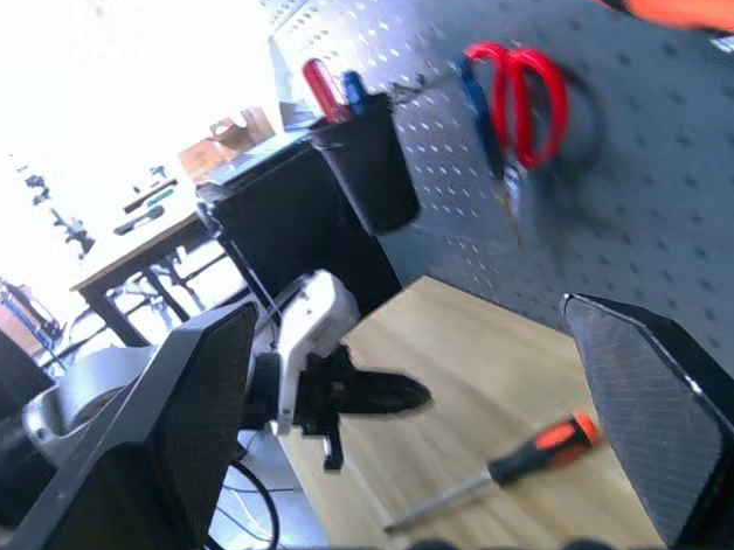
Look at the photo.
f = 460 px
Operator: Let me check the distance from the surface at (549, 388) to the surface at (108, 290). Give it in meters. Use a full sentence.
Robot: As the crow flies, the surface at (549, 388) to the surface at (108, 290) is 1.225 meters.
Operator: Let me check the distance from the surface at (404, 36) to the surface at (385, 356). Give it in meters. Use a full sentence.
Robot: As the crow flies, the surface at (404, 36) to the surface at (385, 356) is 0.348 meters.
Operator: Let me check the distance from the surface at (397, 516) to the surface at (426, 401). Give it in meters. Use a full sentence.
Robot: As the crow flies, the surface at (397, 516) to the surface at (426, 401) is 0.099 meters.
Operator: Between the surface at (385, 356) and the surface at (404, 36), what's closest to the camera? Use a full sentence.
Robot: For the surface at (385, 356) versus the surface at (404, 36), closer to the camera is the surface at (404, 36).
Operator: Tell me how far into the scene the surface at (397, 516) sits, measured from the camera. Give it in meters. Use a full sentence.
Robot: In camera coordinates, the surface at (397, 516) has a depth of 0.375 meters.
Operator: the camera and the surface at (549, 388) more than 0.2 meters apart? Write 1 for yes and 0 for no.
Robot: 1
Operator: Which of these is closer to the viewer: the surface at (426, 401) or the surface at (108, 290)? Use a full sentence.
Robot: Comparing the surface at (426, 401) and the surface at (108, 290), the smaller distance from the camera belongs to the surface at (426, 401).
